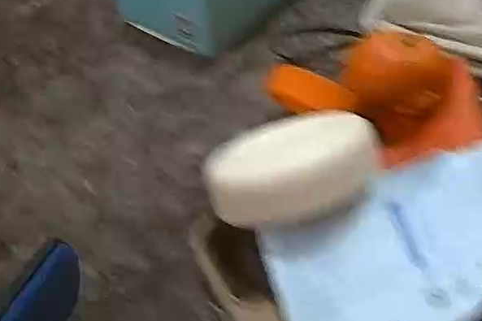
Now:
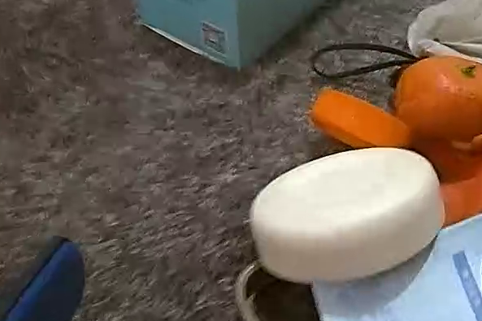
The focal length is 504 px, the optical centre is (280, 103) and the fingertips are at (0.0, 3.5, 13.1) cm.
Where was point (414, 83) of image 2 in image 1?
[360, 56]
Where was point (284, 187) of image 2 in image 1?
[234, 146]
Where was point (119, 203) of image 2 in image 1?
[98, 173]
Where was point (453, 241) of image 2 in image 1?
[391, 194]
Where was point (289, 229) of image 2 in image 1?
[234, 181]
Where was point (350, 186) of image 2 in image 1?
[289, 143]
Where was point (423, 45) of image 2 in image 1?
[372, 24]
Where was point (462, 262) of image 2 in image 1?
[397, 210]
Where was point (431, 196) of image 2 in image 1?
[365, 151]
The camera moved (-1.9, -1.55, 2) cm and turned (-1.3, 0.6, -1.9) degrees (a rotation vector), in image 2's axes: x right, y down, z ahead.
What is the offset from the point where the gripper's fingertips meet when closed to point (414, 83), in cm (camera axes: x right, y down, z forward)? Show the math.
Same point in image 1: (360, 56)
Lens distortion: small
Without the rotation = (360, 56) rotated by (1.3, -0.6, 1.9) degrees = (356, 47)
Disparity in x = 356 - 414 = -58 px
Pixels from centre = 356 - 280 = 76 px
Depth = (focal length * move right - pixels from centre * move ahead) / disparity = (504 * (-1.9) - 76 * 2) / (-58) = (-957.6 - 152) / (-58) = -1109.6 / (-58) = 19.1 cm
Right of the camera = (x - centre x) * depth / focal length = (414 - 280) * 19.1 / 504 = 5.1 cm
Down from the camera = (y - centre y) * depth / focal length = (83 - 103) * 19.1 / 504 = -0.8 cm
From the fingertips = (right, down, depth) - fingertips = (5.1, -0.8, 19.1) - (0.0, 3.5, 13.1) = (5.1, -4.3, 6.0) cm
Between the fingers? no
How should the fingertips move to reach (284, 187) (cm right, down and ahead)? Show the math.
Same point in image 1: (234, 146)
Lens distortion: small
Without the rotation = (234, 146) rotated by (1.3, -0.6, 1.9) degrees = (228, 133)
Disparity in x = 228 - 284 = -56 px
Pixels from centre = 228 - 280 = -52 px
Depth = (focal length * move right - pixels from centre * move ahead) / disparity = (504 * (-1.9) - (-52) * 2) / (-56) = (-957.6 - (-104)) / (-56) = -853.6 / (-56) = 15.2 cm
Right of the camera = (x - centre x) * depth / focal length = (284 - 280) * 15.2 / 504 = 0.1 cm
Down from the camera = (y - centre y) * depth / focal length = (187 - 103) * 15.2 / 504 = 2.5 cm
From the fingertips = (right, down, depth) - fingertips = (0.1, 2.5, 15.2) - (0.0, 3.5, 13.1) = (0.1, -1.0, 2.1) cm
Between the fingers? no
